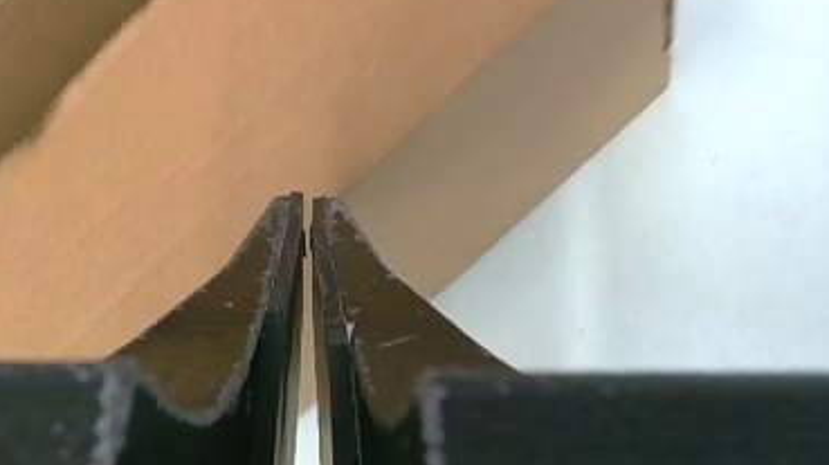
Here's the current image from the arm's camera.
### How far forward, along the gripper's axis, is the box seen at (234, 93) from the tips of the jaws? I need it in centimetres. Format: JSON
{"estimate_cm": 3.7}

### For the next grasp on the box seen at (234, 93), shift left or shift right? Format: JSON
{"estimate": "left"}

